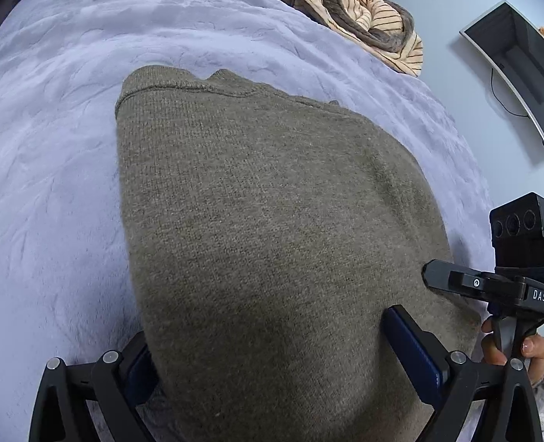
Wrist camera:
<question>How far back from the lens is the spot at pixel (99, 174) (inches)?</question>
<answer>About 3.7 inches</answer>
<question>How far back from the lens is the folded brown knit sweater @ (268, 225) (inches)?</question>
<answer>About 3.3 inches</answer>
<question>How far back from the lens is the spot at pixel (97, 202) (inches)?</question>
<answer>About 3.6 inches</answer>
<question>How far back from the lens is the spot at pixel (226, 243) (inches)?</question>
<answer>About 2.9 inches</answer>
<question>How far back from the lens is the spot at pixel (427, 198) (inches)?</question>
<answer>About 6.2 inches</answer>
<question>How far back from the lens is the spot at pixel (411, 344) (inches)?</question>
<answer>About 2.8 inches</answer>
<question>Compute the depth of the spot at pixel (281, 56) in camera coordinates. Measure in inches.</question>
<answer>About 7.0 inches</answer>
